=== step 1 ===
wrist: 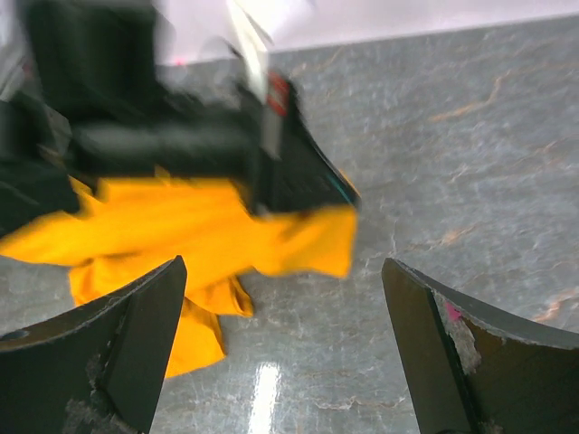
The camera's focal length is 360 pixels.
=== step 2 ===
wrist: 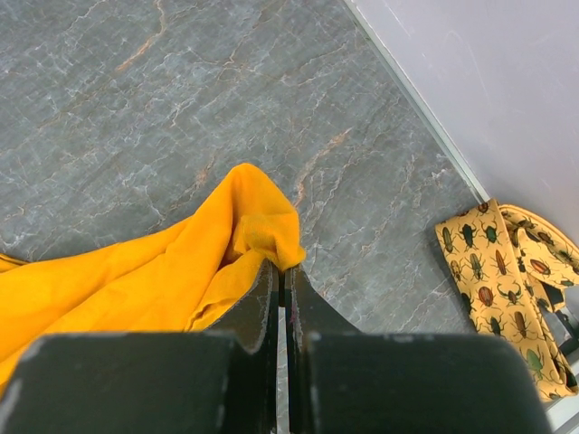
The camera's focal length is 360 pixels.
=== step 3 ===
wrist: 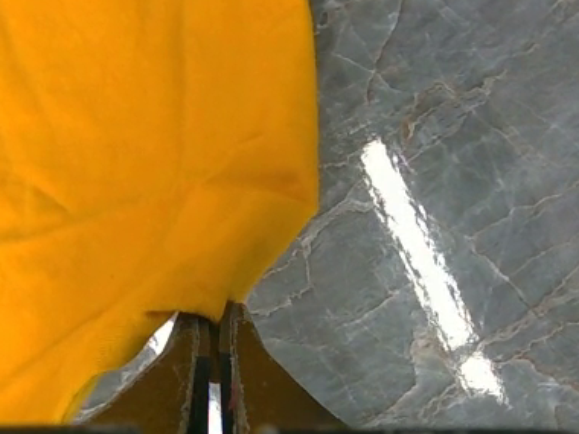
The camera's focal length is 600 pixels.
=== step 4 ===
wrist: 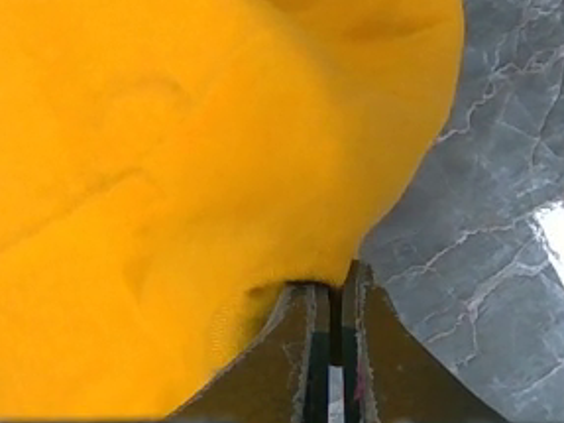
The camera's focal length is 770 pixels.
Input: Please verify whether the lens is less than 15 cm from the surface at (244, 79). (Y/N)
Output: N
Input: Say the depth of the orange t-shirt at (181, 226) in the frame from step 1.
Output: Seen from the camera, the orange t-shirt at (181, 226) in the frame from step 1 lies at a depth of 41.8 cm.
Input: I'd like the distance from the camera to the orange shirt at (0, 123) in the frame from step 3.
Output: Along the camera's viewing axis, the orange shirt at (0, 123) in the frame from step 3 is 22.2 cm out.
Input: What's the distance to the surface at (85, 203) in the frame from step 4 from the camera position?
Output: Measured from the camera, the surface at (85, 203) in the frame from step 4 is 31.2 cm away.
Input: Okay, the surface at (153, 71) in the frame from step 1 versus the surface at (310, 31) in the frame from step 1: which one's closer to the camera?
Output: In the comparison between the surface at (153, 71) in the frame from step 1 and the surface at (310, 31) in the frame from step 1, the closer to the camera is the surface at (153, 71) in the frame from step 1.
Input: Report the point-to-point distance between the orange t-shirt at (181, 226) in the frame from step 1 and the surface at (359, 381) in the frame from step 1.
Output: A straight line from the orange t-shirt at (181, 226) in the frame from step 1 to the surface at (359, 381) in the frame from step 1 would be 26.0 cm long.
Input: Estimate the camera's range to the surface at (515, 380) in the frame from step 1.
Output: The distance from the camera to the surface at (515, 380) in the frame from step 1 is 6.4 cm.
